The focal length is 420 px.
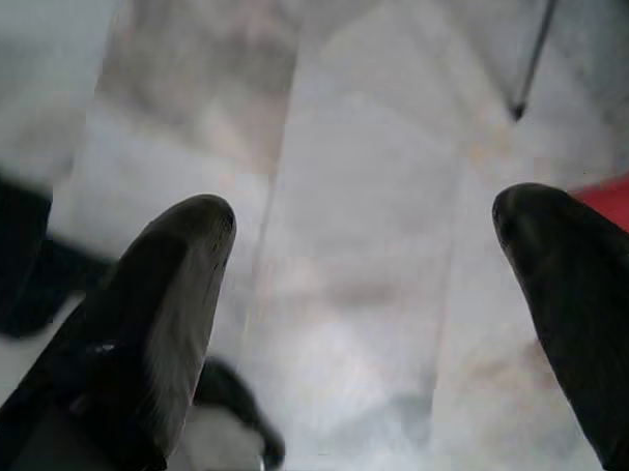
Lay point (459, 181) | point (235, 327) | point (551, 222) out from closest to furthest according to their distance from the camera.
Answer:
point (551, 222) → point (235, 327) → point (459, 181)

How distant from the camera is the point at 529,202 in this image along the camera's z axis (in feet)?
0.29

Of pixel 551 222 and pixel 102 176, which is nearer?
pixel 551 222

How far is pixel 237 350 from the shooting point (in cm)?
62.4

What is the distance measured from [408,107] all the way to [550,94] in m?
0.30

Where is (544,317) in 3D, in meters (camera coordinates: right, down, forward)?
(0.046, 0.016, 0.082)

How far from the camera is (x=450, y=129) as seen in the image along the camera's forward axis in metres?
0.78

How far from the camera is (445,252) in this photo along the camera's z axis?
0.70 m

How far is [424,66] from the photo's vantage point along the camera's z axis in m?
0.80

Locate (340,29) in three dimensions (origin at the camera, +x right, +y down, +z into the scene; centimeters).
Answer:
(4.9, -39.1, 78.0)

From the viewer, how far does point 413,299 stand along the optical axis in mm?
677

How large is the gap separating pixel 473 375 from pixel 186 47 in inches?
28.49

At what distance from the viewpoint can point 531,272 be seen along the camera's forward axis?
0.09 meters

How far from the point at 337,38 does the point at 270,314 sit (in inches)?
20.46

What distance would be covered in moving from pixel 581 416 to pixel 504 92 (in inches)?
33.92

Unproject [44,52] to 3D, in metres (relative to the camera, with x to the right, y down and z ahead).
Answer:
(-0.471, -0.319, 0.721)

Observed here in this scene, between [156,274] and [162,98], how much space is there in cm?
69.4

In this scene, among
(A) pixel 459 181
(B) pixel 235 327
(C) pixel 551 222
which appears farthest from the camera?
(A) pixel 459 181

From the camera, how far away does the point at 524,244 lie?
0.09 metres

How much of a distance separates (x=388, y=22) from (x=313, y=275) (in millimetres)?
525

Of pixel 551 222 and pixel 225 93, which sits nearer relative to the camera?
pixel 551 222

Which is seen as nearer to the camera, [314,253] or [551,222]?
[551,222]

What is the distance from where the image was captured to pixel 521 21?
83.4 centimetres
